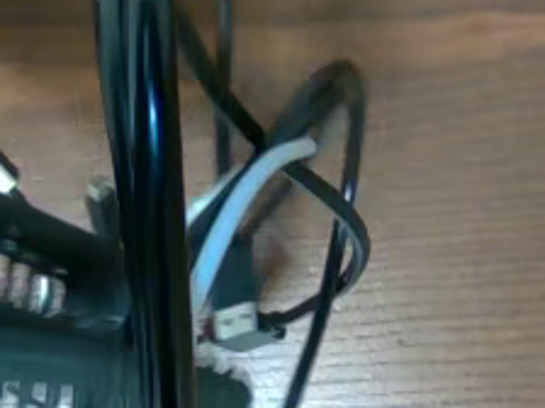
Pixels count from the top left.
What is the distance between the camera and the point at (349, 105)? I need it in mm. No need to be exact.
291mm
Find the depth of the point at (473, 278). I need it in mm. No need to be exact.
294mm
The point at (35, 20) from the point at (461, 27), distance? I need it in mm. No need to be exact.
152mm
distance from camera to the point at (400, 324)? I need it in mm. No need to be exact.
296mm
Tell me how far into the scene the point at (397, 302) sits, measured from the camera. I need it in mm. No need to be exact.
295mm
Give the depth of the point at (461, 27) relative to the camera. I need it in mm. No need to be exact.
289mm
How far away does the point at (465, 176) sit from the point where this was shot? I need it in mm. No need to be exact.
292mm
